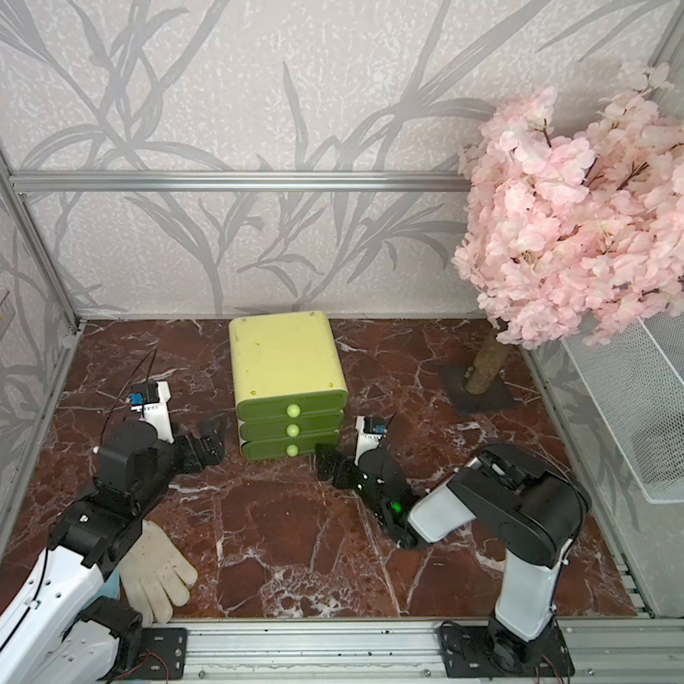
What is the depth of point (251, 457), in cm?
96.0
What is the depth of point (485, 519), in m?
0.536
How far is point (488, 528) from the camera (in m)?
0.539
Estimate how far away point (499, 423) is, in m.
1.034
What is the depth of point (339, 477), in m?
0.863
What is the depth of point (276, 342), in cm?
88.7
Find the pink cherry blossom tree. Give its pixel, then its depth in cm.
(580, 224), 68.0 cm
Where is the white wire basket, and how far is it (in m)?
(672, 397), 0.654 m
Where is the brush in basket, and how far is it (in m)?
(672, 452), 0.871 m
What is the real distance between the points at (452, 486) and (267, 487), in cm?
45.9
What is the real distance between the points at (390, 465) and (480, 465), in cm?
17.9
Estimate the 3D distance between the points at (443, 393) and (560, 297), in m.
0.407
